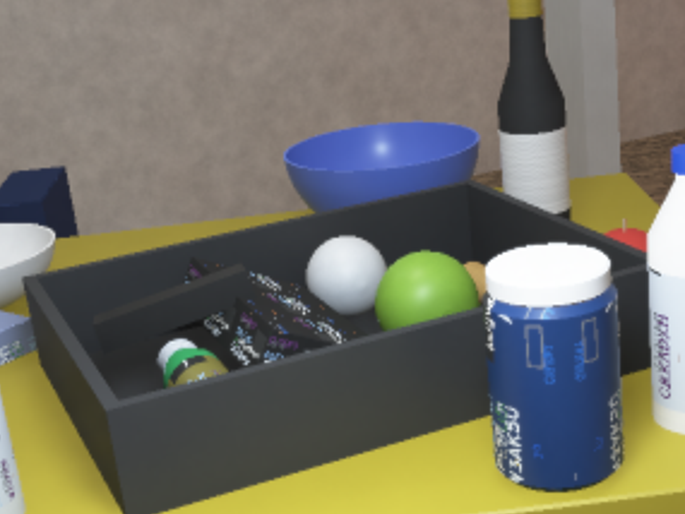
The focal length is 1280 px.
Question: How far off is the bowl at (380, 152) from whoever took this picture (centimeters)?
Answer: Approximately 137.6 cm

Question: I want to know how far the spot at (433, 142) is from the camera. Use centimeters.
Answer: Approximately 135.6 cm

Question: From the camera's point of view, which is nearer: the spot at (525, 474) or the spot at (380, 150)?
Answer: The spot at (525, 474)

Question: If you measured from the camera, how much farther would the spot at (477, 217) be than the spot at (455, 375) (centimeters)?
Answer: Approximately 29.6 cm

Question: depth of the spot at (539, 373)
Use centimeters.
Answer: Approximately 72.2 cm

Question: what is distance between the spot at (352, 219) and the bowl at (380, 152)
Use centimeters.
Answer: Approximately 28.1 cm

